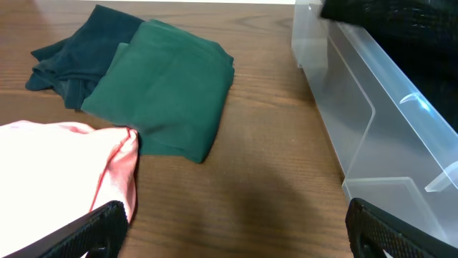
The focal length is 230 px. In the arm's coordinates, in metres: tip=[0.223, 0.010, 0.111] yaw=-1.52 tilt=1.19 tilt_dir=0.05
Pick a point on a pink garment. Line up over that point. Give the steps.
Pink garment: at (67, 161)
Going straight down, the gripper lands: below the image
Offset right in the image ≈ -0.141 m
Offset up in the image ≈ 0.074 m
Image right, in the arm's axes = (cos(yaw), sin(yaw)) = (cos(-1.52), sin(-1.52)) = (0.051, -0.999)
Image up, in the arm's axes = (-sin(yaw), cos(yaw)) = (0.999, 0.051)
Move = offset right × image right + offset up × image up = -0.141 × (0.051, -0.999) + 0.074 × (0.999, 0.051) = (0.067, 0.145) m
Target = tip + move = (0.223, 0.010) + (0.067, 0.145) = (0.290, 0.155) m
Length of the move = √(0.067² + 0.145²) = 0.160 m
Already lined up (within 0.02 m)? 0.160 ≥ 0.02, so no
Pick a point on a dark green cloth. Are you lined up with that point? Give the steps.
Dark green cloth: at (159, 93)
Going straight down, the gripper lands: below the image
Offset right in the image ≈ -0.072 m
Offset up in the image ≈ 0.148 m
Image right, in the arm's axes = (cos(yaw), sin(yaw)) = (cos(-1.52), sin(-1.52)) = (0.051, -0.999)
Image up, in the arm's axes = (-sin(yaw), cos(yaw)) = (0.999, 0.051)
Move = offset right × image right + offset up × image up = -0.072 × (0.051, -0.999) + 0.148 × (0.999, 0.051) = (0.144, 0.079) m
Target = tip + move = (0.223, 0.010) + (0.144, 0.079) = (0.367, 0.089) m
Length of the move = √(0.144² + 0.079²) = 0.164 m
Lined up (within 0.02 m)? 0.164 ≥ 0.02, so no
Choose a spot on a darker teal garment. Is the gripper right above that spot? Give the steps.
Darker teal garment: at (70, 69)
Going straight down, the gripper lands: below the image
Offset right in the image ≈ -0.223 m
Offset up in the image ≈ 0.238 m
Image right, in the arm's axes = (cos(yaw), sin(yaw)) = (cos(-1.52), sin(-1.52)) = (0.051, -0.999)
Image up, in the arm's axes = (-sin(yaw), cos(yaw)) = (0.999, 0.051)
Move = offset right × image right + offset up × image up = -0.223 × (0.051, -0.999) + 0.238 × (0.999, 0.051) = (0.226, 0.235) m
Target = tip + move = (0.223, 0.010) + (0.226, 0.235) = (0.449, 0.245) m
Length of the move = √(0.226² + 0.235²) = 0.326 m
Lined up (within 0.02 m)? 0.326 ≥ 0.02, so no
